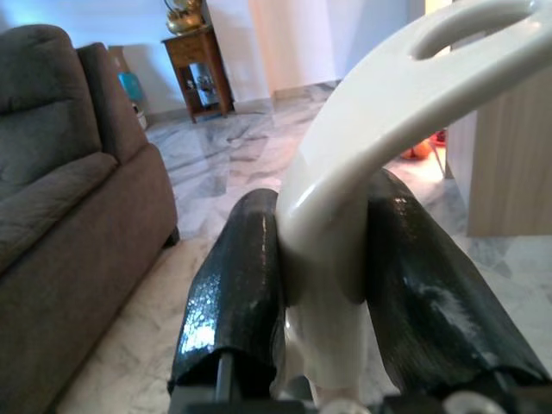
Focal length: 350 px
Question: how far is it the point at (335, 340) to the point at (321, 272)
A: 3.0 centimetres
B: 4.6 centimetres
Answer: A

Question: how far is it the point at (338, 364) to the point at (59, 322)
A: 186.5 centimetres
B: 100.4 centimetres
Answer: B

Question: how far is it the point at (307, 355) to the point at (354, 224)
A: 18.2 centimetres
B: 2.6 centimetres
C: 4.9 centimetres
D: 9.5 centimetres
Answer: C

